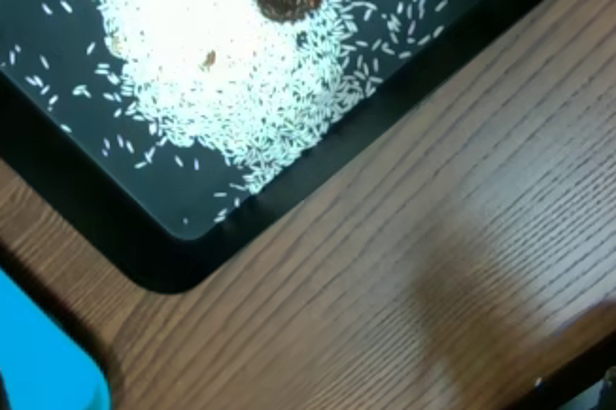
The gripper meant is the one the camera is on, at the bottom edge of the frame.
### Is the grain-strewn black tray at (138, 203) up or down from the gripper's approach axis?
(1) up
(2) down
(2) down

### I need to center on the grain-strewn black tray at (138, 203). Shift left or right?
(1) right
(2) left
(2) left

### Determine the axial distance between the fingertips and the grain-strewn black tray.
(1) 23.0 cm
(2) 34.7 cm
(1) 23.0 cm

